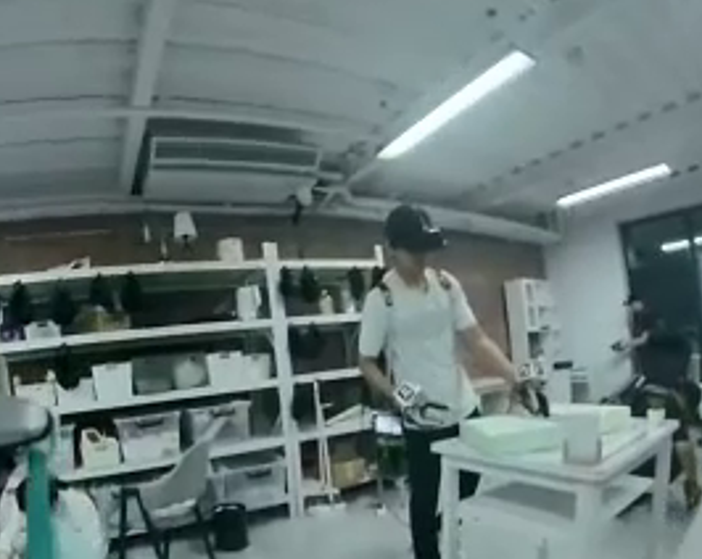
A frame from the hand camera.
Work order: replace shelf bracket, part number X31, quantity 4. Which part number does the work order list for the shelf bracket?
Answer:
Part number X31
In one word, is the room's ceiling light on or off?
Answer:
On
Measure the straight-line distance from the spot at (457, 381) to the spot at (418, 365). Give it in meters.
Answer:
The Euclidean distance from the spot at (457, 381) to the spot at (418, 365) measures 0.20 metres.
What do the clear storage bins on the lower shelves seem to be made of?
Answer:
They seem to be made of see-through plastic.
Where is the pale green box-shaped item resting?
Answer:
On the white table
how far away is the spot at (352, 533) from the camera in this shot
Give it in meters.
Answer:
The camera depth at the spot at (352, 533) is 2.33 metres.
